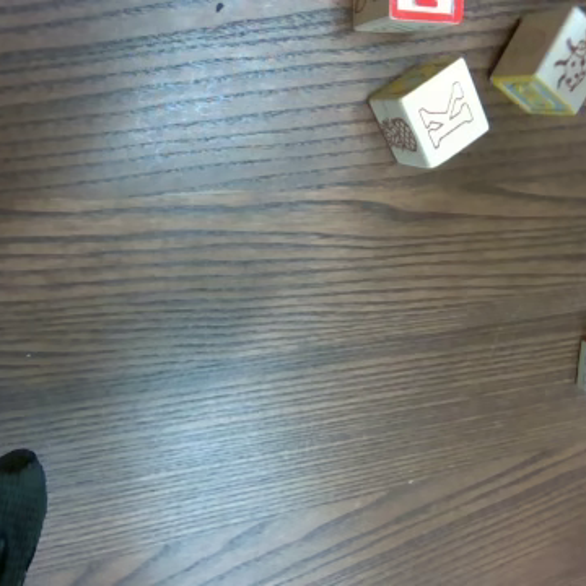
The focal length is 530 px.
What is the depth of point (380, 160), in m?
0.226
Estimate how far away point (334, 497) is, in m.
0.275
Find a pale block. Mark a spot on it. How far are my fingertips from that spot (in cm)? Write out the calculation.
Where the fingertips would meet: at (307, 481), depth ≈ 9.5 cm
Pale block: at (428, 108), depth ≈ 19.5 cm
Ahead = object depth - fingertip depth = 19.5 - 9.5 = 10.0 cm
Right of the fingertips ≈ 4.4 cm
Down from the fingertips ≈ -10.2 cm
Distance = √(ahead² + right² + down²) = √(10.0² + 4.4² + (-10.2)²) = 14.9 cm
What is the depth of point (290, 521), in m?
0.270
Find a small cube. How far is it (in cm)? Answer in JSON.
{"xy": [559, 51], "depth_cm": 20.6}
